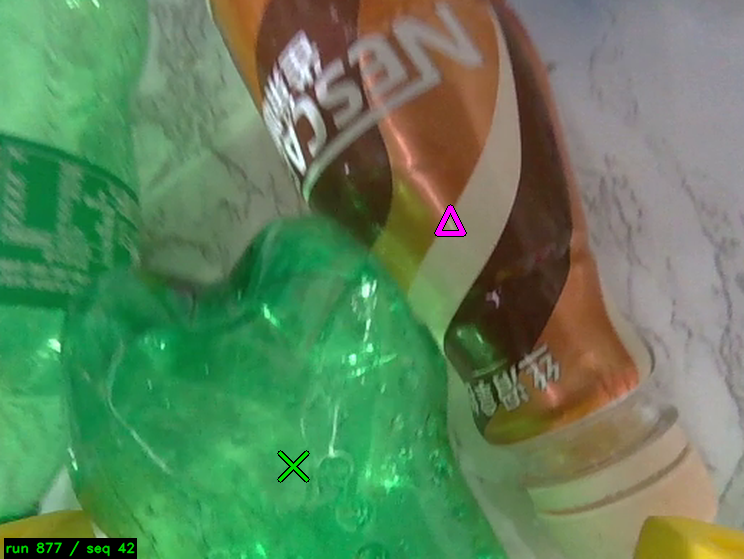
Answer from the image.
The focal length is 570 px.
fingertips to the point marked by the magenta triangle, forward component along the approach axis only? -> 2.3 cm.
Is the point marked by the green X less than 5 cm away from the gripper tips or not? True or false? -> True.
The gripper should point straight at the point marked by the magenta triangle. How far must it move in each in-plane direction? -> Right 1.4 cm, up 4.8 cm.
